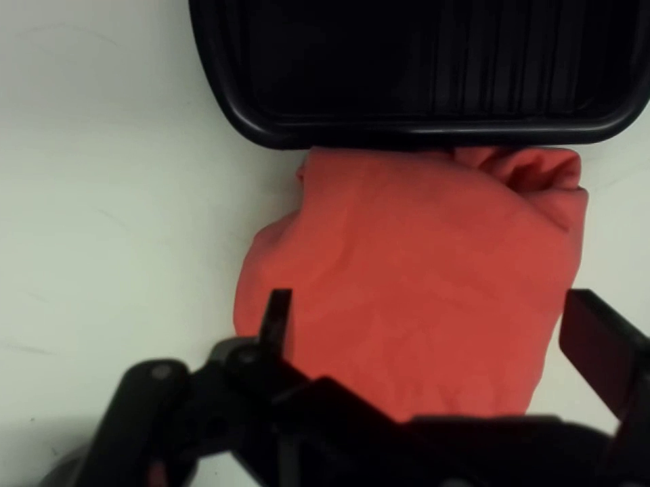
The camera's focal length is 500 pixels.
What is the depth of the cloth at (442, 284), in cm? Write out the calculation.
True span ~ 17.4 cm
Edge pixels: (237, 284), (571, 284)
Span in pixels = 571 - 237 = 334 px
Distance from the camera = focal length * true span / span in pixels = 500 * 17.4 / 334 = 26.0 cm
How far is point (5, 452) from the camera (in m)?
0.345
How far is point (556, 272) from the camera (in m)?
0.254
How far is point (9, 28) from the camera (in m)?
0.268
